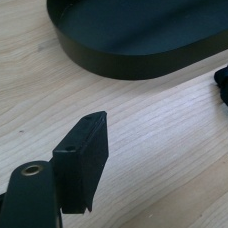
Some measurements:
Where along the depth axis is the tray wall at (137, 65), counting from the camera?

17.2 centimeters

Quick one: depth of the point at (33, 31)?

23.1 centimeters

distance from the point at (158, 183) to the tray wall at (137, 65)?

9.1 centimeters

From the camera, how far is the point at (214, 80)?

18.1 centimeters

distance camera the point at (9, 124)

17.8 centimeters

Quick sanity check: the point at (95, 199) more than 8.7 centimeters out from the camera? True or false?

true

